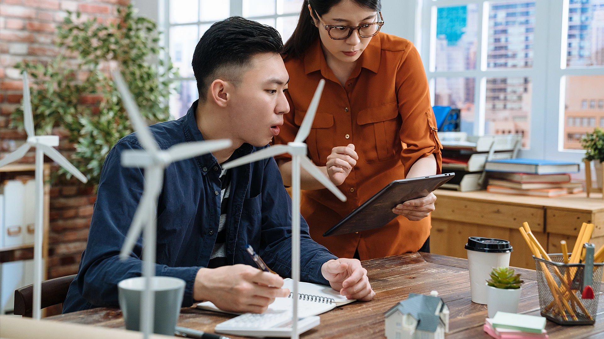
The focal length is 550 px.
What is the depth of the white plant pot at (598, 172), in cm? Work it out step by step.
Opposite edges: (597, 160), (600, 188)
True span ≈ 13.4 cm
Span in the image = sqrt((600 - 597)^2 + (188 - 160)^2) = 28 px
Distance = focal length * true span / span in the image = 550 * 13.4 / 28 = 263.2 cm
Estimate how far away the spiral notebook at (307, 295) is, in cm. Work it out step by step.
Opposite edges: (197, 307), (355, 300)
True span ≈ 33.0 cm
Span in the image = sqrt((355 - 197)^2 + (307 - 300)^2) = 158 px
Distance = focal length * true span / span in the image = 550 * 33.0 / 158 = 114.9 cm
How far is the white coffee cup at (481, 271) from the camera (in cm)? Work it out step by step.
Opposite edges: (486, 237), (486, 304)
True span ≈ 14.4 cm
Span in the image = 304 - 237 = 67 px
Distance = focal length * true span / span in the image = 550 * 14.4 / 67 = 118.2 cm
